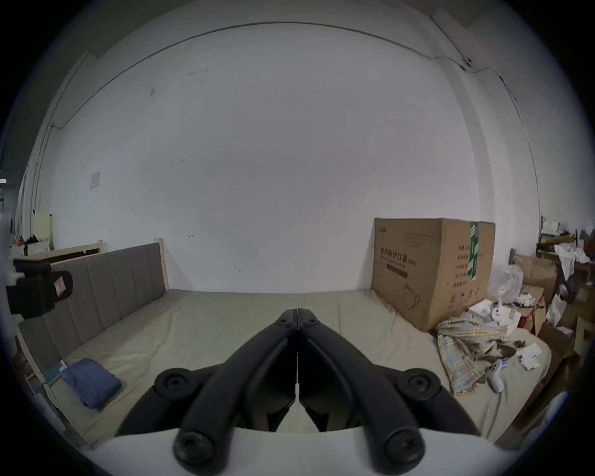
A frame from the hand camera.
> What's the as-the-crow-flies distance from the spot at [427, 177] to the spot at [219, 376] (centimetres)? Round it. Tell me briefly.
The distance is about 161cm.
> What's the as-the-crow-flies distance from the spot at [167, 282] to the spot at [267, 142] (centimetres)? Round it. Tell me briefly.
The distance is about 123cm.
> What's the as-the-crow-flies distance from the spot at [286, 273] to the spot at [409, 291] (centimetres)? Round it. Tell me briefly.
The distance is about 74cm.
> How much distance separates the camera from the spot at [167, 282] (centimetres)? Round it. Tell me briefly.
Looks like 106cm.
